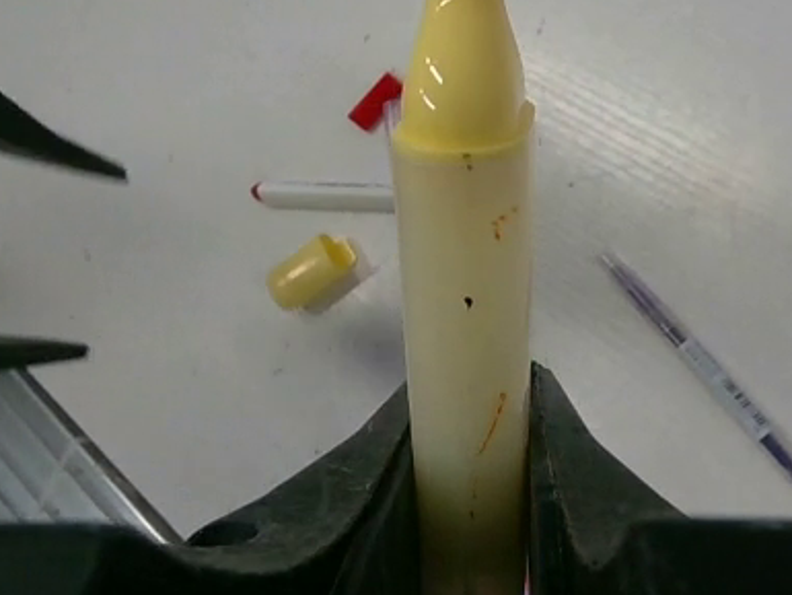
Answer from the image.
> If the yellow cap at (305, 276) is the reference, is the stubby yellow pen at (461, 141) closer to the camera or farther away?
Closer
> To get to the stubby yellow pen at (461, 141), must the yellow cap at (305, 276) move right or left in the picture?
Right
> Quick one: the yellow cap at (305, 276) wider than 10 mm?
Yes
> Toward the blue pen at (698, 359): must the stubby yellow pen at (461, 141) shift left or right in the frame?
Right
